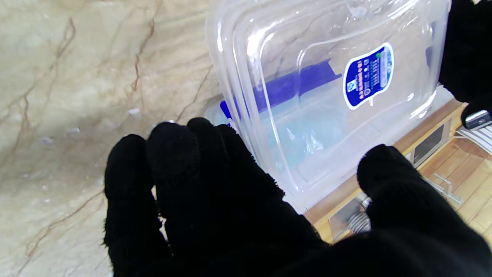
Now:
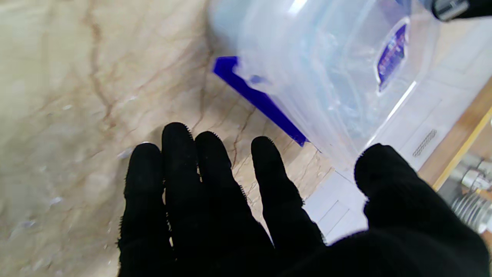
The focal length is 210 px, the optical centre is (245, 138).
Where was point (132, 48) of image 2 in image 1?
[169, 46]
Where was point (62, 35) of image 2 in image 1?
[131, 27]
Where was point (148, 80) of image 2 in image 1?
[170, 67]
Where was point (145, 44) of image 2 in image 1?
[177, 45]
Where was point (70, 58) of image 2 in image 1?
[129, 41]
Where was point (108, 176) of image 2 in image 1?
[115, 124]
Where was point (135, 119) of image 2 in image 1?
[150, 89]
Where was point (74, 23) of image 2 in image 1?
[141, 22]
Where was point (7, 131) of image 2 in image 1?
[69, 74]
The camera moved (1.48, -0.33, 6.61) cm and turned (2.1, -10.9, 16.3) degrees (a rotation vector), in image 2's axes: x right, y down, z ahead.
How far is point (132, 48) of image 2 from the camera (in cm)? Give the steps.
Match in image 1: (169, 46)
Lens distortion: small
With the camera's turn undone = (169, 46) rotated by (-2.1, 10.9, -16.3) degrees = (192, 78)
Disparity in x = 192 − 132 = 60 px
Pixels from centre = 192 − 245 = -53 px
Depth = (focal length × move right − pixels from centre × move ahead) / disparity = (210 × 1.48 − (-53) × 6.61) / 60 = (310.8 − (-350.33)) / 60 = 661.13 / 60 = 11.0 cm
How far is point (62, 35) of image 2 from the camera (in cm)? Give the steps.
Match in image 1: (131, 27)
Lens distortion: small
With the camera's turn undone = (131, 27) rotated by (-2.1, 10.9, -16.3) degrees = (157, 73)
Disparity in x = 157 − 62 = 95 px
Pixels from centre = 157 − 245 = -88 px
Depth = (focal length × move right − pixels from centre × move ahead) / disparity = (210 × 1.48 − (-88) × 6.61) / 95 = (310.8 − (-581.68)) / 95 = 892.48 / 95 = 9.4 cm
